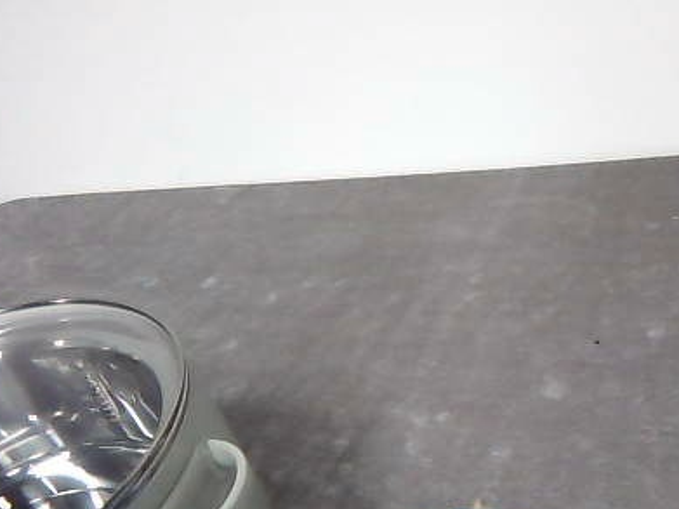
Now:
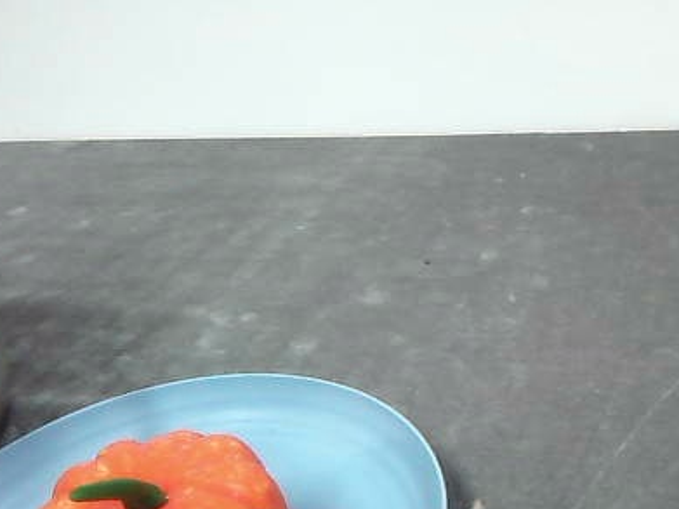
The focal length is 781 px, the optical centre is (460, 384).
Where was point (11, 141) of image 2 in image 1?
[178, 188]
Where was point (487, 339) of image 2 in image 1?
[670, 444]
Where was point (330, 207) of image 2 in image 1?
[492, 270]
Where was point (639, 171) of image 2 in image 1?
out of view
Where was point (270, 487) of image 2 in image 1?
out of view
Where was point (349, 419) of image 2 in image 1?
out of view
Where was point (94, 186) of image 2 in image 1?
[269, 248]
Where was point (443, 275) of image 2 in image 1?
[616, 359]
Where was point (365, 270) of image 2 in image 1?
[540, 354]
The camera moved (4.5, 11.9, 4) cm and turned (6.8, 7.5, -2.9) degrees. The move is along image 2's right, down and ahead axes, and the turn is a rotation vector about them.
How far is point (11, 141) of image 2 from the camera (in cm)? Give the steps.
Match in image 1: (178, 188)
Lens distortion: small
Without the rotation = (178, 188) rotated by (-6.8, -7.5, 2.9) degrees = (73, 259)
Parallax in y = 259 − 141 = 118 px
Pixels from centre = 259 − 384 = -125 px
Depth = (focal length × move down − pixels from centre × move ahead) ÷ parallax = (781 × 11.9 − (-125) × 4) ÷ 118 = (9293.9 − (-500)) ÷ 118 = 9793.9 ÷ 118 = 83.0 cm
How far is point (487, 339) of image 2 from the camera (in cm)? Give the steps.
Match in image 1: (670, 444)
Lens distortion: small
Without the rotation = (670, 444) rotated by (-6.8, -7.5, 2.9) degrees = (560, 544)
Parallax in y = 544 − 339 = 205 px
Pixels from centre = 544 − 384 = 160 px
Depth = (focal length × move down − pixels from centre × move ahead) ÷ parallax = (781 × 11.9 − 160 × 4) ÷ 205 = (9293.9 − 640) ÷ 205 = 8653.9 ÷ 205 = 42.2 cm
